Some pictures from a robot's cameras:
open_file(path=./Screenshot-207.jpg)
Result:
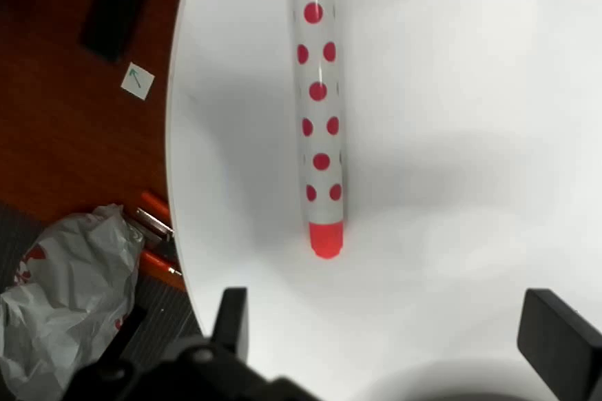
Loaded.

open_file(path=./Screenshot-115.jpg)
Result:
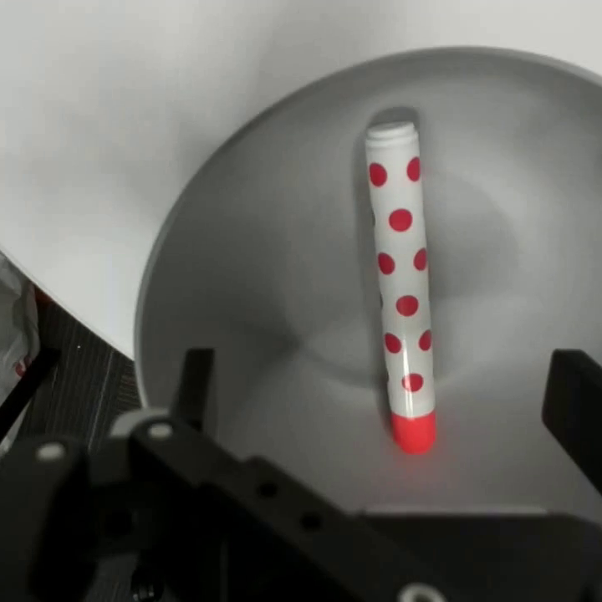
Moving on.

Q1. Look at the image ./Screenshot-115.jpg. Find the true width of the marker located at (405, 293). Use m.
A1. The marker located at (405, 293) measures 0.017 meters across.

